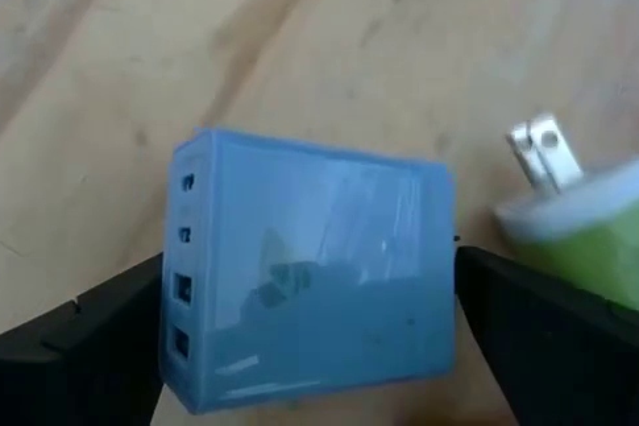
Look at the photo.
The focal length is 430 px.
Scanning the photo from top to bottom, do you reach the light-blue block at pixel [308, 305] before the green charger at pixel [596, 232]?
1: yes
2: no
2: no

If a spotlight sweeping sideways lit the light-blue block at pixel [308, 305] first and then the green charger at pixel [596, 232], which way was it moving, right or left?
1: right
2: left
1: right

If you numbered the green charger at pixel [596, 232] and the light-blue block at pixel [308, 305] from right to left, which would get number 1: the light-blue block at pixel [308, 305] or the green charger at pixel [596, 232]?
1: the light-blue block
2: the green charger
2: the green charger

